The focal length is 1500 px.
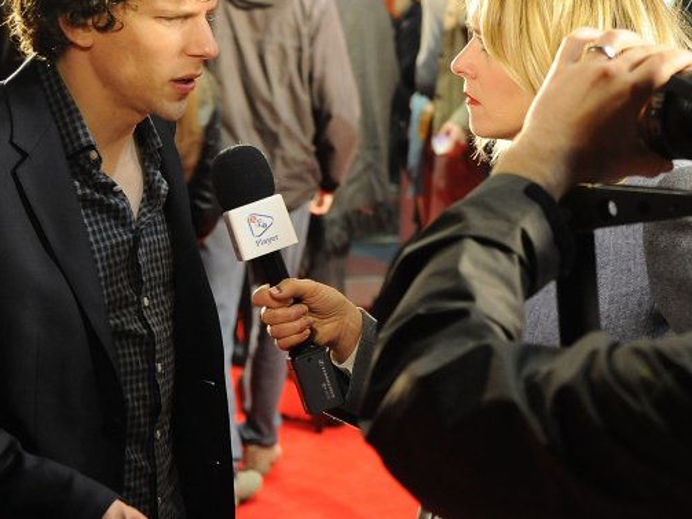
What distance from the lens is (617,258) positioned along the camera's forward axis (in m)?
1.93

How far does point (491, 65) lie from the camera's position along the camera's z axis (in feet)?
6.88

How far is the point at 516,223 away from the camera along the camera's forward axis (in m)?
1.20

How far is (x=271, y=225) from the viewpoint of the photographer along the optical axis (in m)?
2.36

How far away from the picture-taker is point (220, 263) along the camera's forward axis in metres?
5.05

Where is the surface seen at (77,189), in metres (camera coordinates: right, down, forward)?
(-0.39, -0.10, 2.20)

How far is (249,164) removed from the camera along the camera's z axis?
2424 millimetres

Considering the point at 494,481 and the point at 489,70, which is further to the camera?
the point at 489,70

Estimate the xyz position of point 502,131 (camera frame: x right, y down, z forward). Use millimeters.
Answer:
(223, -182, 2119)

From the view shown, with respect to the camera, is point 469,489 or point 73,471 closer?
point 469,489

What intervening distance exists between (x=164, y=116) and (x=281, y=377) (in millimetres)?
2919

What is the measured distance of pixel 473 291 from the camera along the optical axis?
3.78 ft

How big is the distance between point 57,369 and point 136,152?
449 mm

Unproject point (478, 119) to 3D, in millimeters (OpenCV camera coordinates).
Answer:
(190, -202, 2142)

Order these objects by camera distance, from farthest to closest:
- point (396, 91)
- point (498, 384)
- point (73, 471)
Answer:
point (396, 91) → point (73, 471) → point (498, 384)

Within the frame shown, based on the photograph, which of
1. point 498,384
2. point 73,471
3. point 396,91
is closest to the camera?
point 498,384

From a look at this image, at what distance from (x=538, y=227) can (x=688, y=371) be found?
0.69 feet

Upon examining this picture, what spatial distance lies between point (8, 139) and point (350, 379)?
604mm

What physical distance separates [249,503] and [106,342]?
3.07m

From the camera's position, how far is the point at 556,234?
122cm

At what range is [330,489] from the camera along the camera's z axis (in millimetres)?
5264

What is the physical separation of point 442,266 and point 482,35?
100 cm

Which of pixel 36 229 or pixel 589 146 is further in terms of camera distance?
pixel 36 229
